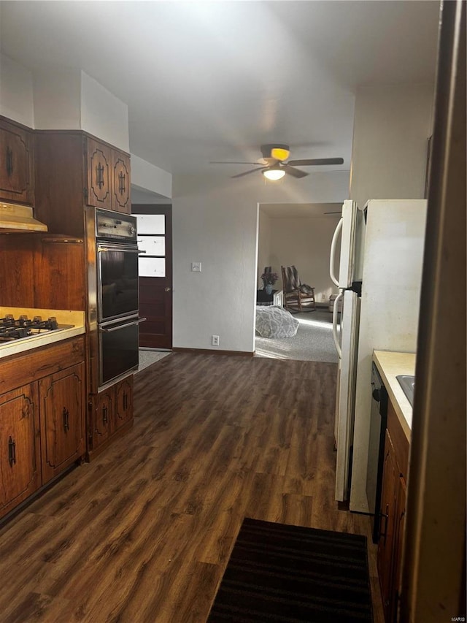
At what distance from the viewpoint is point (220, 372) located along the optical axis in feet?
17.2

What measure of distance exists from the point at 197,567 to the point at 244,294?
14.0 feet

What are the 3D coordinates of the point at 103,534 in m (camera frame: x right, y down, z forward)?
(-0.66, 1.13, 2.16)

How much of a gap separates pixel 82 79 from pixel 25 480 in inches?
94.8

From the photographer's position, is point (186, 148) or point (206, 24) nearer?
point (206, 24)

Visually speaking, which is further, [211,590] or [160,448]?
[160,448]

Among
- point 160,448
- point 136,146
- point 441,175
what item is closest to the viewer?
point 441,175

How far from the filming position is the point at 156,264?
6242mm

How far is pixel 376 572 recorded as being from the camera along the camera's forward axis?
1967 mm

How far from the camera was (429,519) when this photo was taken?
382 mm

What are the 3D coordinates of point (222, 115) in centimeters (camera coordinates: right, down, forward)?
(-9, -157, 342)

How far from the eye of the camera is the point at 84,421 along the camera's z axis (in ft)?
9.41

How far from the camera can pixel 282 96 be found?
3.03 metres

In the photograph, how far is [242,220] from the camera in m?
5.84

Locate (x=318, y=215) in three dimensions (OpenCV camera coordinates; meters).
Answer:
(2.08, -2.34, 10.49)

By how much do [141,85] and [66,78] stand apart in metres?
0.47

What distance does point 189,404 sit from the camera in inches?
163

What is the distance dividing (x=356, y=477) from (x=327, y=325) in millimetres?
6573

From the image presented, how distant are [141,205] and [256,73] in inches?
149

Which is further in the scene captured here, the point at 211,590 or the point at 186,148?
the point at 186,148

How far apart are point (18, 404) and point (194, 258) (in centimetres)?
406

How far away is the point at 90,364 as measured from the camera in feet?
9.43

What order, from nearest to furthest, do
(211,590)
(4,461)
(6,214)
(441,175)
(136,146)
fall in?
1. (441,175)
2. (211,590)
3. (4,461)
4. (6,214)
5. (136,146)
